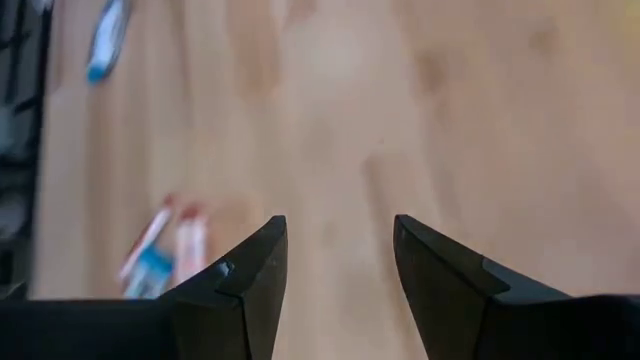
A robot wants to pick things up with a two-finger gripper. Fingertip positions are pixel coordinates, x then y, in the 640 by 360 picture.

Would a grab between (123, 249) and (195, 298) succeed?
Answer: Yes

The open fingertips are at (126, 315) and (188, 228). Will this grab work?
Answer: No

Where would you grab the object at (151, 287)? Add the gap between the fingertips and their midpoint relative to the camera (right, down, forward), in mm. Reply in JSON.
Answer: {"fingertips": [[136, 236], [201, 286]], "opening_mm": 77, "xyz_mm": [-114, 62, 245]}

